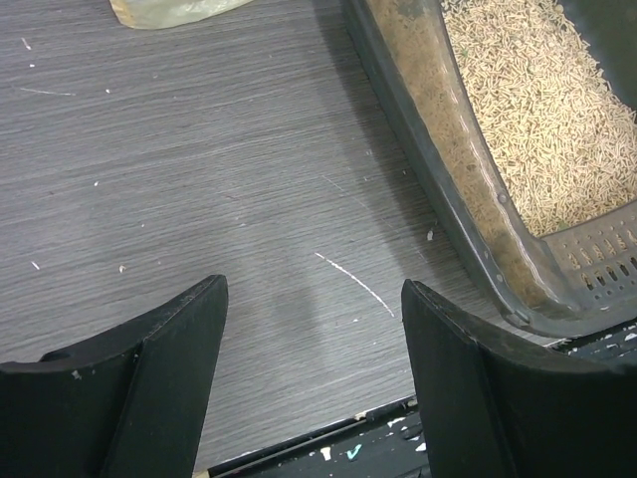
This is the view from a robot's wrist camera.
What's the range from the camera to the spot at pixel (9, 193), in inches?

11 inches.

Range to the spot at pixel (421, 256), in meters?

0.31 meters.

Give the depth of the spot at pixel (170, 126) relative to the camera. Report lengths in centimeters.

29 centimeters.

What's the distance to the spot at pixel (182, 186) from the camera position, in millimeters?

291 millimeters.

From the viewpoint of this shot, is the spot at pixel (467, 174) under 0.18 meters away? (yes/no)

No.

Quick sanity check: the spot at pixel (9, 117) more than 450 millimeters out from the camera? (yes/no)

No.

